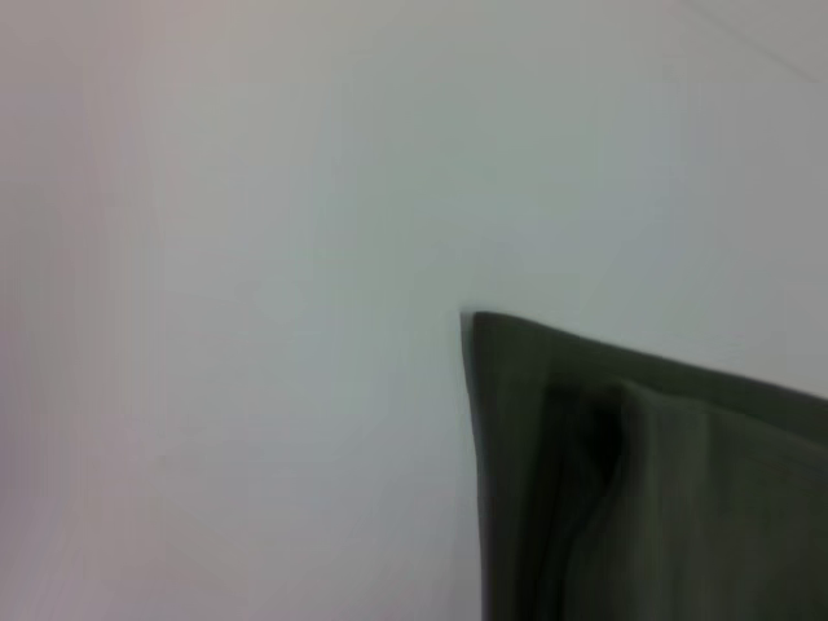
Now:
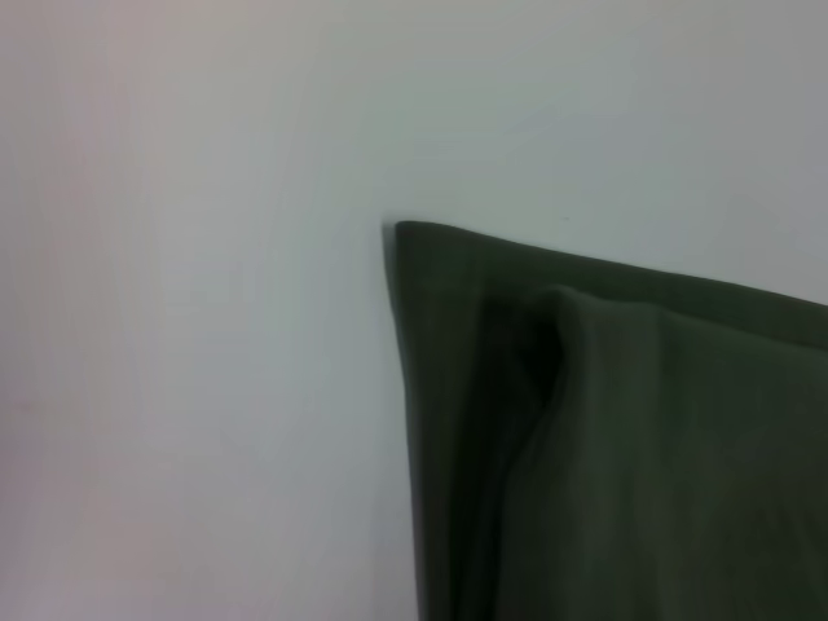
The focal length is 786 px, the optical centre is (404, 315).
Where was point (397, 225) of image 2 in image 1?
[475, 315]
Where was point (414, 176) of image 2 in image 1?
[485, 269]
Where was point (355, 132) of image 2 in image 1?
[436, 228]
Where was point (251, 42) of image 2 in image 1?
[354, 145]
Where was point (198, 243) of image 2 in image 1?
[302, 320]
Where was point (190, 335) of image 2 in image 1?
[292, 402]
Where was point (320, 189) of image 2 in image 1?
[405, 277]
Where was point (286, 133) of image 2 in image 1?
[379, 227]
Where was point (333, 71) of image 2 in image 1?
[420, 174]
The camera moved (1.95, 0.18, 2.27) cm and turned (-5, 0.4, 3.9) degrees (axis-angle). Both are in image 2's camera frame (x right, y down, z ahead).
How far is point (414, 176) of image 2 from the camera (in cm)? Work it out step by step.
Match in image 1: (485, 269)
Lens distortion: small
With the camera's turn undone = (485, 269) rotated by (5, -0.4, -3.9) degrees = (474, 194)
Shift in x = 474 - 414 = 60 px
Pixels from centre = 474 - 404 = 70 px
Depth = (focal length · move right - pixels from centre · move ahead) / shift = (786 · 1.95 - 70 · 2.27) / 60 = (1532.7 - 158.9) / 60 = 1373.8 / 60 = 22.9 cm
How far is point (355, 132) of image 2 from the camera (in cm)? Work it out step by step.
Match in image 1: (436, 228)
Lens distortion: small
With the camera's turn undone = (436, 228) rotated by (5, -0.4, -3.9) degrees = (422, 156)
Shift in x = 422 - 355 = 67 px
Pixels from centre = 422 - 404 = 18 px
Depth = (focal length · move right - pixels from centre · move ahead) / shift = (786 · 1.95 - 18 · 2.27) / 67 = (1532.7 - 40.86) / 67 = 1491.84 / 67 = 22.3 cm
